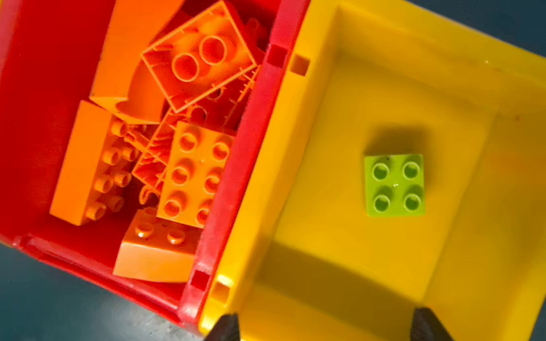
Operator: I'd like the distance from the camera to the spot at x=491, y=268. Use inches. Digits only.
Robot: 5.5
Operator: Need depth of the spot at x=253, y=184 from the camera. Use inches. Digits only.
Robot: 5.1
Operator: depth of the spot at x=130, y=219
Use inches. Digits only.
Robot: 8.5
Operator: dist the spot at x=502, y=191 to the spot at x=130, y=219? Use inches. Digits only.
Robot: 8.2
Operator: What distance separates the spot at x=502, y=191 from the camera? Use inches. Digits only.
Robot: 5.9
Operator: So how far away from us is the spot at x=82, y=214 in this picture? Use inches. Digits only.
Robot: 7.7
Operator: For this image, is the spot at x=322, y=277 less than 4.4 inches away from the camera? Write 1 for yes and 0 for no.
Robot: 0
